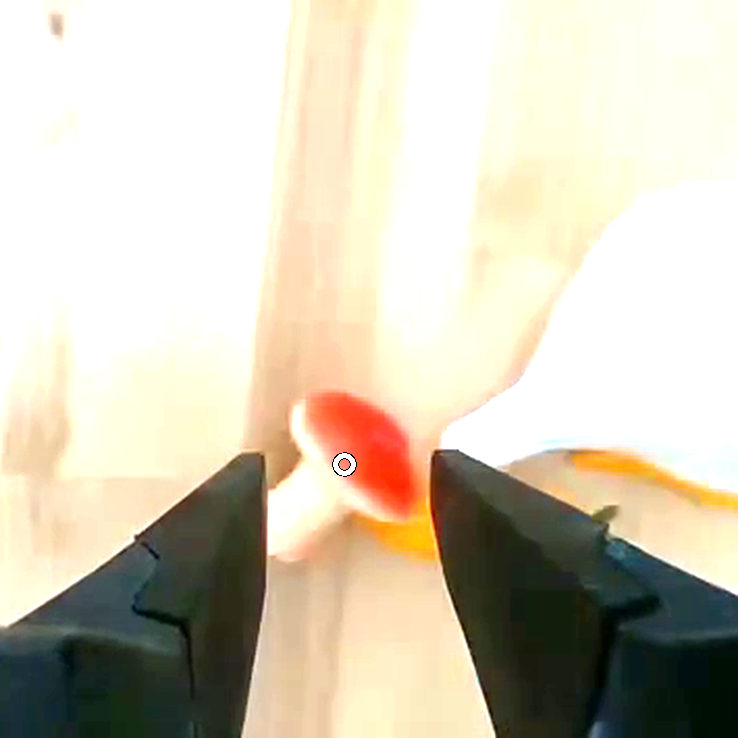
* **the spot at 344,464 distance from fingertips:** 1.2 cm.
